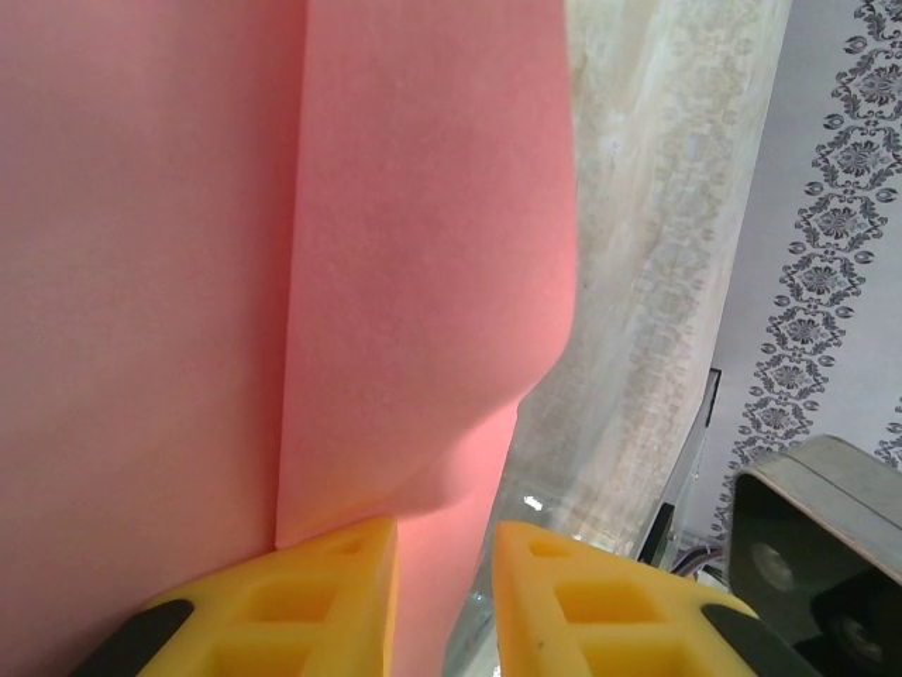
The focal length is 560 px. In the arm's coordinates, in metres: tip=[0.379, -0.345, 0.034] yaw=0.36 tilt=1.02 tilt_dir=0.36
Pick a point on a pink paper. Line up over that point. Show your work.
Pink paper: pixel (433, 268)
Where the gripper would land: (411, 528)
Error right in the picture: about 0.006 m
Error up in the picture: about 0.046 m
Picture right, in the arm's axes = (cos(yaw), sin(yaw)) = (cos(0.36), sin(0.36)) = (0.936, 0.352)
Picture up, in the arm's axes = (-sin(yaw), cos(yaw)) = (-0.352, 0.936)
Move = error right * picture right + error up * picture up = 0.006 * (0.936, 0.352) + 0.046 * (-0.352, 0.936) = (-0.011, 0.045) m
New position = tip + move = (0.379, -0.345) + (-0.011, 0.045) = (0.368, -0.300) m
Distance to move = sqrt((-0.011)^2 + 0.045^2) = 0.046 m
Lined up before moving (within 0.02 m)? 0.046 >= 0.02, so no
